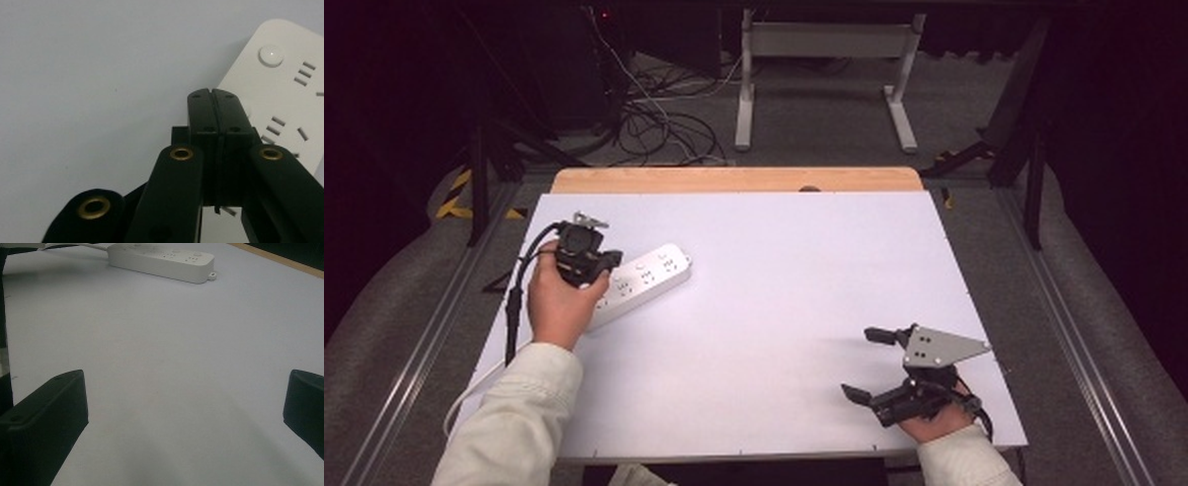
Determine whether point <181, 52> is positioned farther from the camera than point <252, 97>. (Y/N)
Y
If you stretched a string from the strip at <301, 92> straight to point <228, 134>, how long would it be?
9.0 centimeters
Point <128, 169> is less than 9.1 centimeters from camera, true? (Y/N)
N
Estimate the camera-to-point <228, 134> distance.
8.1 centimeters
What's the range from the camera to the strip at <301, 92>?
14.6 centimeters
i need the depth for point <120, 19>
21.9 centimeters
